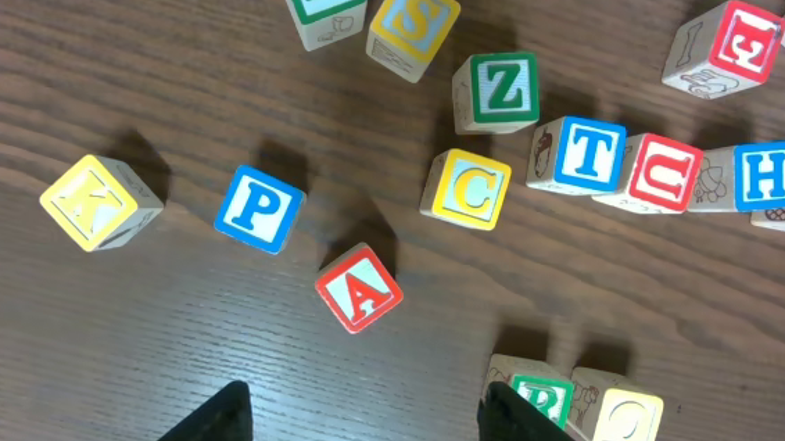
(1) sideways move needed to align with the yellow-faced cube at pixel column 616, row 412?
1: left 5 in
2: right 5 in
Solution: 2: right 5 in
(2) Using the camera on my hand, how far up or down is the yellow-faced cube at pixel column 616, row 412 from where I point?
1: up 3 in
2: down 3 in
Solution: 2: down 3 in
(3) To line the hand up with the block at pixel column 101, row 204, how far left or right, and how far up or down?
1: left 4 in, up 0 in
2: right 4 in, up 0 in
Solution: 1: left 4 in, up 0 in
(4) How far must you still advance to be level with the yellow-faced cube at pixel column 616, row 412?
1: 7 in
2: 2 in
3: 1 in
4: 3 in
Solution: 4: 3 in
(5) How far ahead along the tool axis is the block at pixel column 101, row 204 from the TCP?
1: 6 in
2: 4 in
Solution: 2: 4 in
